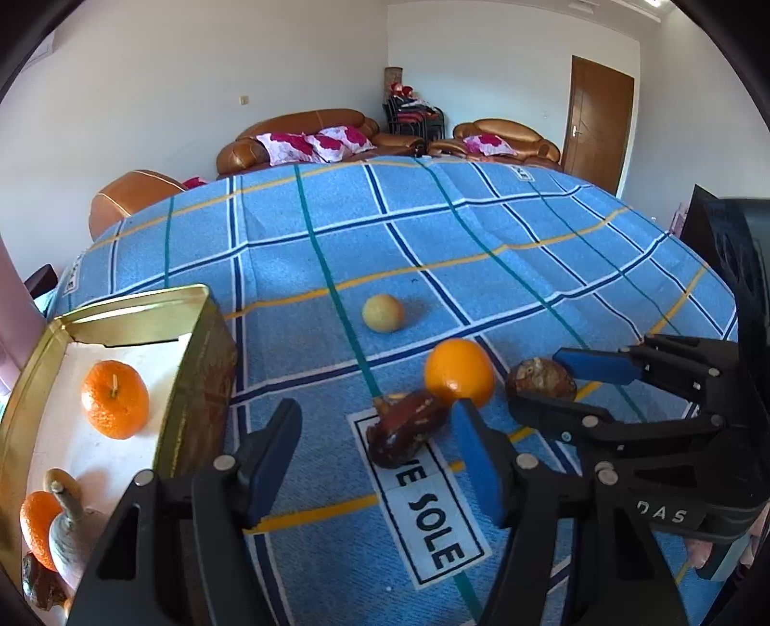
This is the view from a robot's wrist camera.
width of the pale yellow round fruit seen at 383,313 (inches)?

1.1 in

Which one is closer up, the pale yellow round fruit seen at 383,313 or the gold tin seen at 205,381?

the gold tin

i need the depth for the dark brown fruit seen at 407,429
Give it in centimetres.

11.3 cm

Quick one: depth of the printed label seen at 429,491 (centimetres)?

12.0 cm

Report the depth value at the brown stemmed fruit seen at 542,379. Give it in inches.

5.2 in

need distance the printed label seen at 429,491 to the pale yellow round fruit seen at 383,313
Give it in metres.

0.110 m

